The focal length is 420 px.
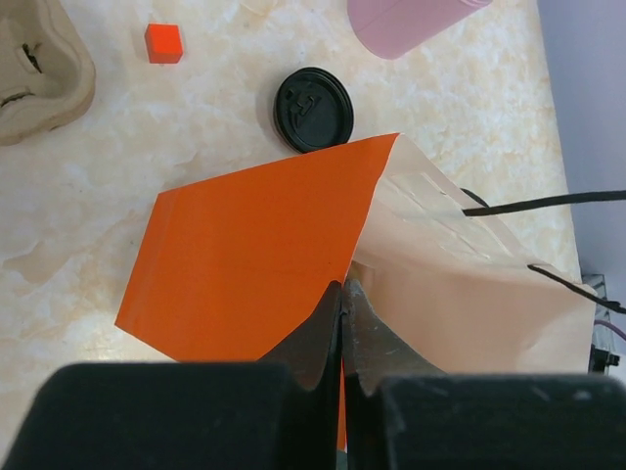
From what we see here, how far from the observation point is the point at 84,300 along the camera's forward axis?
362mm

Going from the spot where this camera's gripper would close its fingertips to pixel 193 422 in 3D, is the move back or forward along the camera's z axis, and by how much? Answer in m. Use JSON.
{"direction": "back", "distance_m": 0.117}

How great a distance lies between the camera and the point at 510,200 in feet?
2.11

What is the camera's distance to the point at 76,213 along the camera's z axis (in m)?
0.36

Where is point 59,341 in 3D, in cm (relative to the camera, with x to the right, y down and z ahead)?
(-20.4, 8.5, 35.3)

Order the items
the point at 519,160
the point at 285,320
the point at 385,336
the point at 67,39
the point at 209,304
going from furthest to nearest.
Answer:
the point at 519,160
the point at 67,39
the point at 209,304
the point at 285,320
the point at 385,336

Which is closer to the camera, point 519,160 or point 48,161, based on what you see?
point 48,161

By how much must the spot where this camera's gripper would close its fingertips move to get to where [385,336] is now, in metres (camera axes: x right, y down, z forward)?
(0.005, 0.003, -0.055)

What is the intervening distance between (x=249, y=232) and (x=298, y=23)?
34.5 centimetres

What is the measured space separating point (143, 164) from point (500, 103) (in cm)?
53.1

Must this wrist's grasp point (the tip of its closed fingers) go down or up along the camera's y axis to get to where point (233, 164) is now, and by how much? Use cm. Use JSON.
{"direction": "up", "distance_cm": 9.0}

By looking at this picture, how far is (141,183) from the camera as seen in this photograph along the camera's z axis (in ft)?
1.27

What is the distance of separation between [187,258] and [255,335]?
10.4 centimetres

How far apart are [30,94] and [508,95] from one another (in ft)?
2.05

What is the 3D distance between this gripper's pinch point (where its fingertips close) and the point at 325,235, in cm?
3.0

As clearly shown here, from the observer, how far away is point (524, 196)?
0.66m

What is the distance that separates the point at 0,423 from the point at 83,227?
0.16 m

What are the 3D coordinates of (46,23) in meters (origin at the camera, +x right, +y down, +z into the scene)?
(-0.177, -0.140, 0.291)

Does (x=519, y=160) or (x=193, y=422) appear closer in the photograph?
(x=193, y=422)

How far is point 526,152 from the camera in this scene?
0.67 metres

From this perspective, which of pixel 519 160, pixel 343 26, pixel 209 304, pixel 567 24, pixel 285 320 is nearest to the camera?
pixel 285 320

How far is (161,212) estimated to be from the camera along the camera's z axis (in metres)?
0.34

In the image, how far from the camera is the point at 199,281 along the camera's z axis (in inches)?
9.74

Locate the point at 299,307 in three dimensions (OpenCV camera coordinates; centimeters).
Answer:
(-0.5, 2.9, 16.8)

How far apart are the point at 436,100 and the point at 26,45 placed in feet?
1.50

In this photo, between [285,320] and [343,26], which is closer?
[285,320]

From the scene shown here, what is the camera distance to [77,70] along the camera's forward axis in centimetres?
30.0
